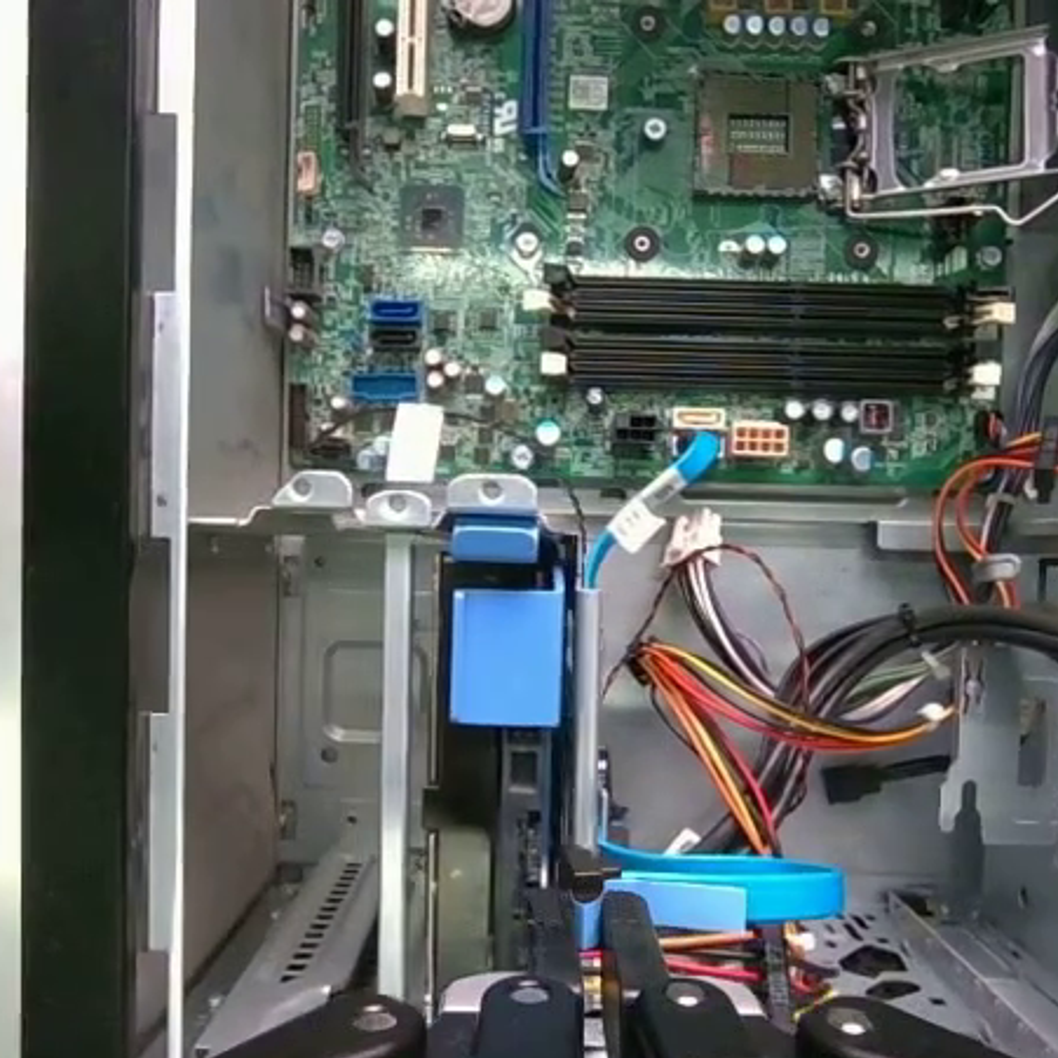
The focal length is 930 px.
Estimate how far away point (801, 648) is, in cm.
31.2
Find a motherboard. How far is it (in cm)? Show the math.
Position in the image: (571, 228)
Edges: (290, 235), (1008, 245)
Span in pixels = √((1008 - 290)² + (245 - 235)²) = 718 px
True span ≈ 24.3 cm
Distance = focal length · true span / span in pixels = 930 · 24.3 / 718 = 31.5 cm
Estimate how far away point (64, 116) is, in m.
0.158
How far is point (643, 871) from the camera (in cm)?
21.3
